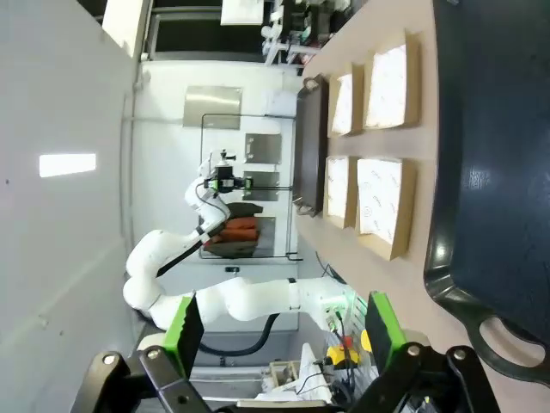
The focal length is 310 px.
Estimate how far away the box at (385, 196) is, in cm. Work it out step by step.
True size: about 14.9 cm
Endpoints: (383, 256), (387, 159)
Size in pixels = sqrt((387 - 383)^2 + (256 - 159)^2) = 97 px
Distance = focal length * true size / size in pixels = 310 * 14.9 / 97 = 47.6 cm
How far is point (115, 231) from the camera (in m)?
3.66
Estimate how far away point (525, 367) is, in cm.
17.9
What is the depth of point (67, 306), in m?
2.37
